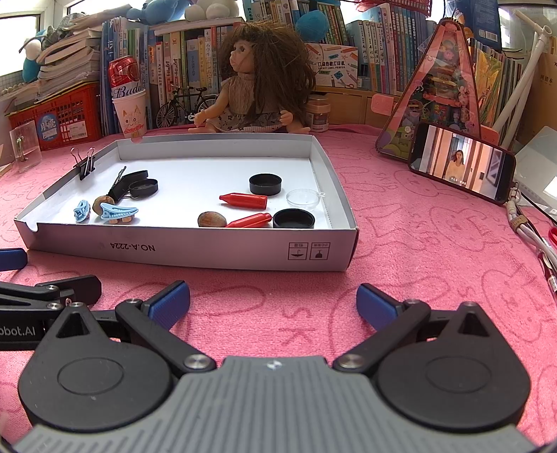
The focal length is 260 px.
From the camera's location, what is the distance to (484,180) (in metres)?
0.283

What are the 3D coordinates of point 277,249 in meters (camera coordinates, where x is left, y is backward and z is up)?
(0.001, -0.162, -0.014)

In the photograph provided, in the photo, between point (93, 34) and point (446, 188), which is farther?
point (93, 34)

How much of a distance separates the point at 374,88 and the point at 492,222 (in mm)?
398

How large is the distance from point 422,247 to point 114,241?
0.241 metres

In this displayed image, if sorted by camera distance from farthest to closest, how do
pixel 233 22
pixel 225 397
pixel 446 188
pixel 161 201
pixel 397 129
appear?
pixel 233 22
pixel 397 129
pixel 446 188
pixel 161 201
pixel 225 397

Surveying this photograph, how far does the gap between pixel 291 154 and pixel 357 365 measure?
0.323 meters

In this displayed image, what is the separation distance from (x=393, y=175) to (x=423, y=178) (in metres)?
0.051

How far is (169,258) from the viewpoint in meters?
0.167

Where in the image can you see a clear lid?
(303,198)

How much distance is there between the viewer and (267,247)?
0.161 meters

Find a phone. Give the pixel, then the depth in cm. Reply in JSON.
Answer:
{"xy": [462, 163], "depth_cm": 29.9}

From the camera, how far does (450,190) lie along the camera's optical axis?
0.992 ft

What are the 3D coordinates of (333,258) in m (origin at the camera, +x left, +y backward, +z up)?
(-0.036, -0.168, -0.021)

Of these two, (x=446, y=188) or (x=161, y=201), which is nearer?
(x=161, y=201)

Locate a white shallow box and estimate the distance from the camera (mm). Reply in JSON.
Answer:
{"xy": [208, 250], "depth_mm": 163}

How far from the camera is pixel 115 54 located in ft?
1.367

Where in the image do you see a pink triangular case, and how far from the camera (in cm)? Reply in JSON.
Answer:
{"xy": [445, 89], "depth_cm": 29.8}

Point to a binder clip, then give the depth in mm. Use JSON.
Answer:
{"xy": [85, 166], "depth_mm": 260}

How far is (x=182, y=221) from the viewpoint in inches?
8.64

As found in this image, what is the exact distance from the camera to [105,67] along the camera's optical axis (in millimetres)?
431

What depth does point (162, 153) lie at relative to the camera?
0.347m
